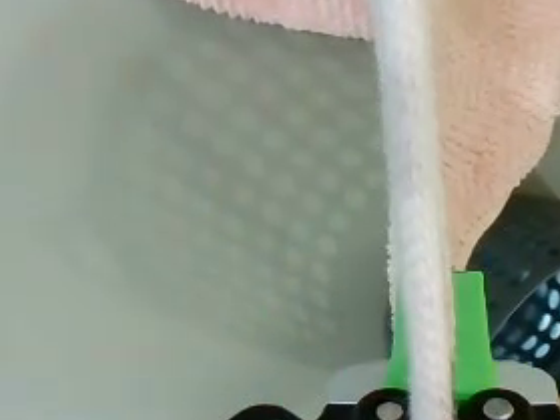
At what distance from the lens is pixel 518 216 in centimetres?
45.7

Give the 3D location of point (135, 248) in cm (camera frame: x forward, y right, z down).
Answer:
(50.3, -10.1, 2.7)

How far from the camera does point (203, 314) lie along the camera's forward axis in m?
0.521

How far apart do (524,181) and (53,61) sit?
0.353 metres

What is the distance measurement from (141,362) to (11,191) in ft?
0.503

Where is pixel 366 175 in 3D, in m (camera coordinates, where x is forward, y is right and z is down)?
(0.510, 0.060, -0.024)

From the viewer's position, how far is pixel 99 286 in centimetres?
50.7

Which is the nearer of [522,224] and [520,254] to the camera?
[520,254]

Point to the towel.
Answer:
(396,41)

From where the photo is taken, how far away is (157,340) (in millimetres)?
523

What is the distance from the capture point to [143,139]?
485 millimetres

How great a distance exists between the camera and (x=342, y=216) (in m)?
0.515

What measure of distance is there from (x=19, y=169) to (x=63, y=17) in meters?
0.107

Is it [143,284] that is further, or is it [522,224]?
[143,284]

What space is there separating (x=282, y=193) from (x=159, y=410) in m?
0.191

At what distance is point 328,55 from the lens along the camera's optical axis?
486 millimetres

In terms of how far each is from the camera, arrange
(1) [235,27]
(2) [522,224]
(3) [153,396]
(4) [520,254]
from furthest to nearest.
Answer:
(3) [153,396], (1) [235,27], (2) [522,224], (4) [520,254]

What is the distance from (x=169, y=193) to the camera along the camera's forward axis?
1.628 ft
